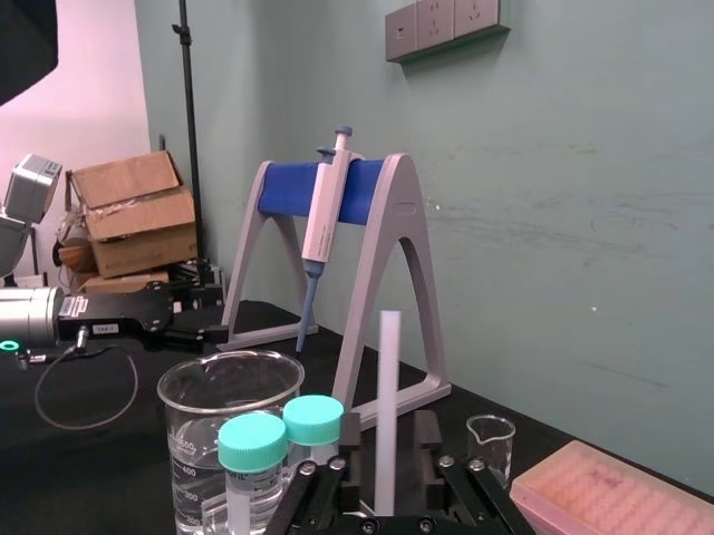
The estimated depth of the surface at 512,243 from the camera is 754mm.
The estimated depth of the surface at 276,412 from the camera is 264mm.
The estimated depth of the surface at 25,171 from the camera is 320mm.
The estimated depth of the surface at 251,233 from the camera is 628mm.
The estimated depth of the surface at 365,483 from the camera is 371mm.
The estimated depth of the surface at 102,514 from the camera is 326mm.
